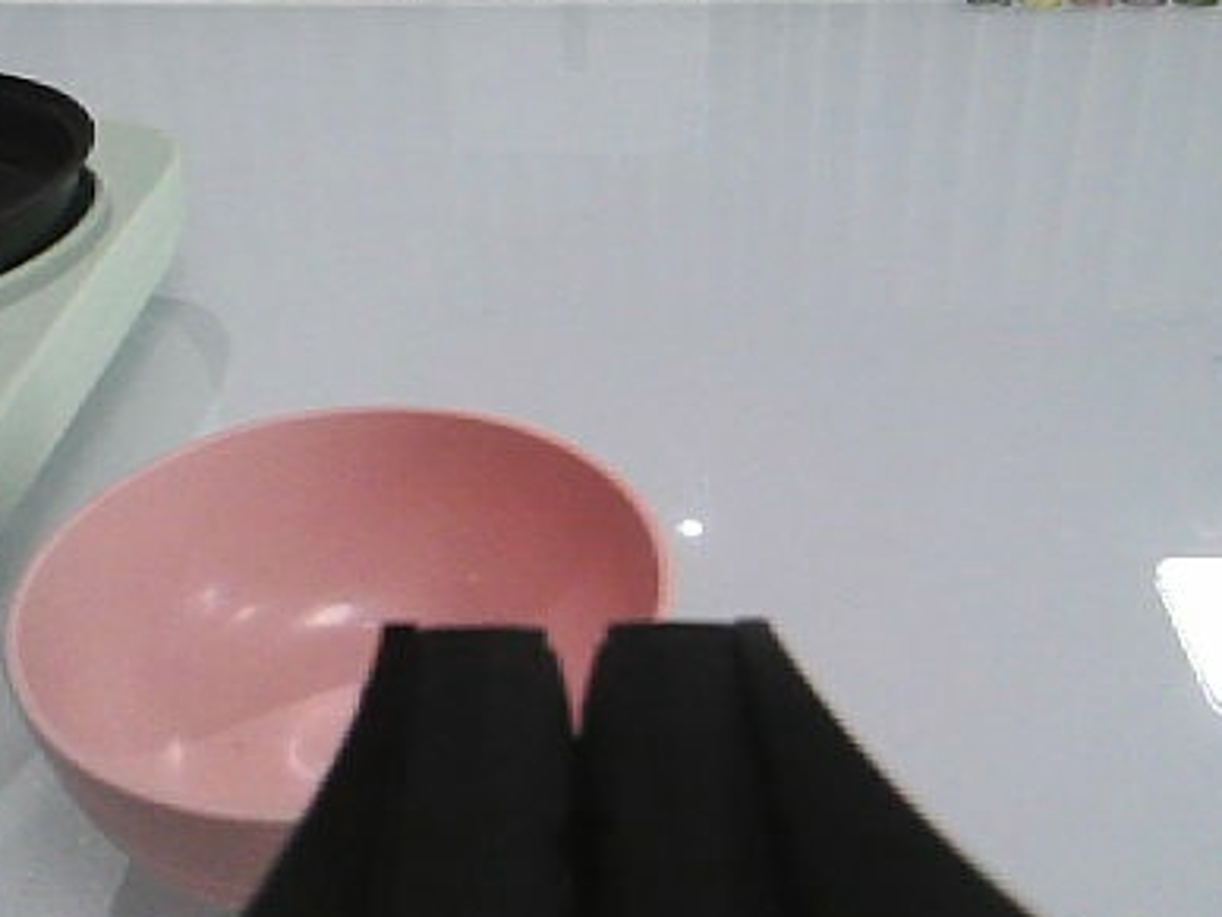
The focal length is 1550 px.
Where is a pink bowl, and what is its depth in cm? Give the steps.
Pixel: (190, 638)
Opposite edges: (54, 765), (585, 457)
Apparent size = √((585 - 54)² + (765 - 457)²) = 614 px
Physical size ≈ 13.1 cm
Distance from the camera = focal length · physical size / apparent size = 1550 · 13.1 / 614 = 33.1 cm
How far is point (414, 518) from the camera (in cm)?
36.7
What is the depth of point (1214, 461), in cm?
46.6
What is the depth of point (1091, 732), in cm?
36.6
